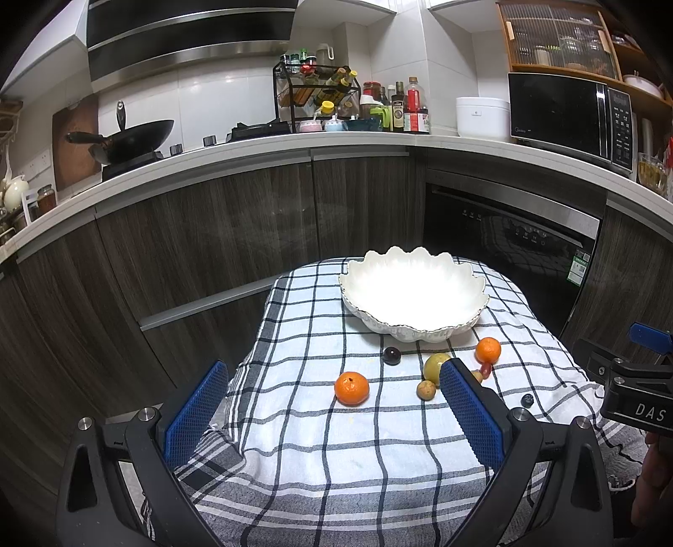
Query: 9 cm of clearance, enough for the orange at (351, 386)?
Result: yes
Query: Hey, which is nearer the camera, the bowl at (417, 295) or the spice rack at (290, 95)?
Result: the bowl
